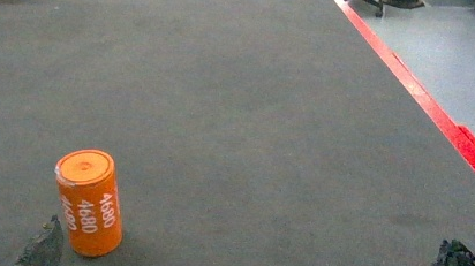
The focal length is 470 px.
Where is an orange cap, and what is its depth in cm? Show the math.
Pixel: (89, 204)
Endpoints: (82, 149), (95, 257)
Span in pixels = sqrt((95 - 82)^2 + (257 - 149)^2) = 109 px
Actual span: about 9.1 cm
Distance from the camera = focal length * actual span / span in pixels = 470 * 9.1 / 109 = 39.2 cm
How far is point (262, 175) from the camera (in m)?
0.50
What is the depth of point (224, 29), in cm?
94.0
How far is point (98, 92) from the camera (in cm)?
67.0
